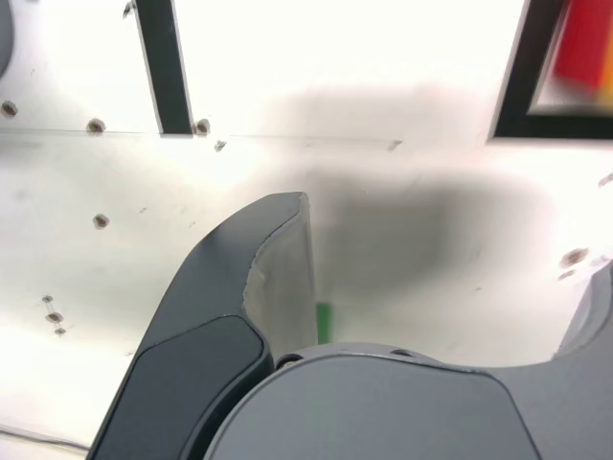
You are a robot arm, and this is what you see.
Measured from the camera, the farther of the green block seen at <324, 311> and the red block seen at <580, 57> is the green block.
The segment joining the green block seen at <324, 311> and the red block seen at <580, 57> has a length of 21.5 centimeters.
